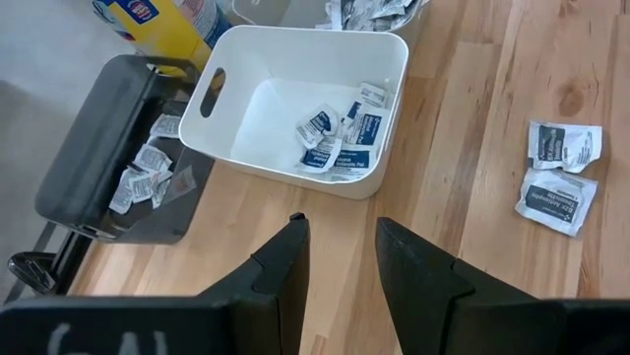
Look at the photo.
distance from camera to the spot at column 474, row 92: 31.8 cm
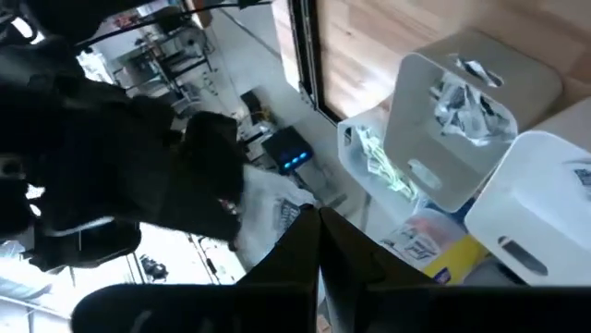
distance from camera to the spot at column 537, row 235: 36.1 cm
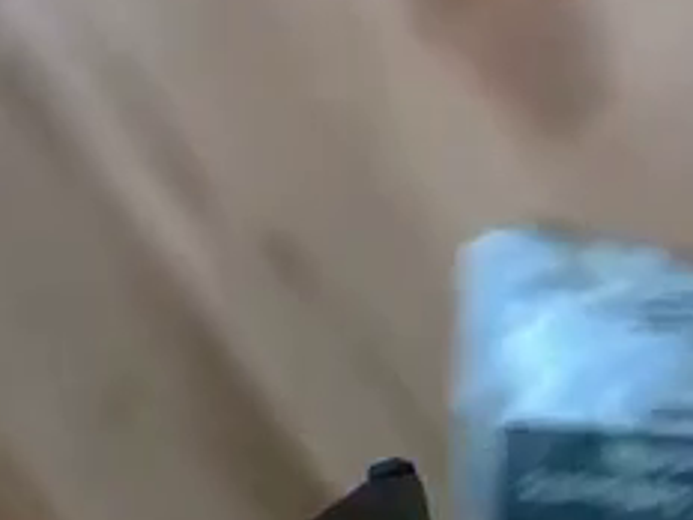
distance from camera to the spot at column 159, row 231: 15.8 cm
